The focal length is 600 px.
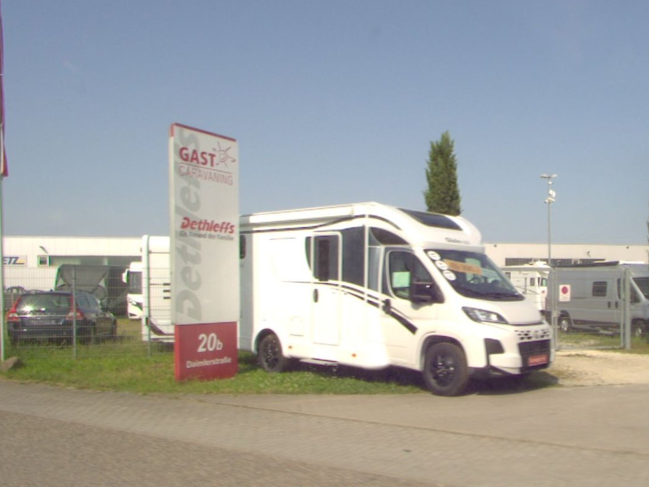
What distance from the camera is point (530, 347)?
8.30m

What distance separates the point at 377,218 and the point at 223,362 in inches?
145

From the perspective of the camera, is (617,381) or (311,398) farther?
(617,381)

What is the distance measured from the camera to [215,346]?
10.5 metres

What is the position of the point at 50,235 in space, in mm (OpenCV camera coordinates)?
(-30236, -564, 74654)

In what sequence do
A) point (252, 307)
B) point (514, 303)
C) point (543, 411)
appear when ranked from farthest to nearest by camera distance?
point (252, 307)
point (514, 303)
point (543, 411)

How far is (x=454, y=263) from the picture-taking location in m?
8.81

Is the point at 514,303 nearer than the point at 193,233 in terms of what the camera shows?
Yes

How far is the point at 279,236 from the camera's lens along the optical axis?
10893mm

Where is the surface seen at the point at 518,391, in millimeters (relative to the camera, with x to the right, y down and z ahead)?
(2766, 2028, 8204)

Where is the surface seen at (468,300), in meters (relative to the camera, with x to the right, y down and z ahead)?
(1.98, 0.74, 8.08)

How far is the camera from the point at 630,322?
14.8 meters

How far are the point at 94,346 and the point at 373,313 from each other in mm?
9460

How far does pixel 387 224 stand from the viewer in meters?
9.00

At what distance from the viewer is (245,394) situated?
28.6 feet

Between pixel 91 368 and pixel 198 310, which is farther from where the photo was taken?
pixel 91 368

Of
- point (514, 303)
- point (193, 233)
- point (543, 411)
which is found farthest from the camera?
point (193, 233)

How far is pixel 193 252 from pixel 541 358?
5.75 meters

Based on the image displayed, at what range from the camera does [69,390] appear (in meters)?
9.88

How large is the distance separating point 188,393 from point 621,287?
11.5 m

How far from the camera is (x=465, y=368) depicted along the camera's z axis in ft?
25.8

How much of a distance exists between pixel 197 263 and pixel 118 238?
224ft

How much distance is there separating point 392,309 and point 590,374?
392 cm
